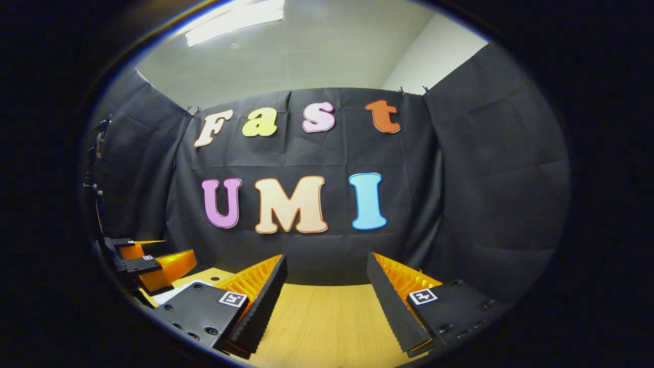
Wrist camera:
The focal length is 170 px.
Determine whether the point at (x=245, y=86) or the point at (x=321, y=267) is closer to the camera. Reply in plain English. -> I'd say the point at (x=321, y=267).
I need to know which is nearer the camera, the point at (x=384, y=260) or the point at (x=213, y=138). Reply in plain English. -> The closer one is the point at (x=384, y=260).
Camera distance of the point at (x=224, y=225)? No need to be exact. Reply in plain English. -> Estimated at 0.82 m.
Estimate the distance that separates the point at (x=355, y=144) and the point at (x=384, y=260). No need to be exact. Reply in plain English. -> Just about 0.87 m.
What's the camera's distance to the point at (x=353, y=150)? No need to be exact. Reply in plain English. -> Somewhere near 0.90 m.
Is the point at (x=355, y=144) less than 0.42 m out from the lens? Answer yes or no. -> no
How far is the point at (x=213, y=138) to the point at (x=353, y=150)? No need to be exact. Reply in plain English. -> My estimate is 1.04 m.
Distance between the point at (x=321, y=267) and the point at (x=224, y=225) please
No need to be exact. Reply in plain English. -> roughly 0.63 m
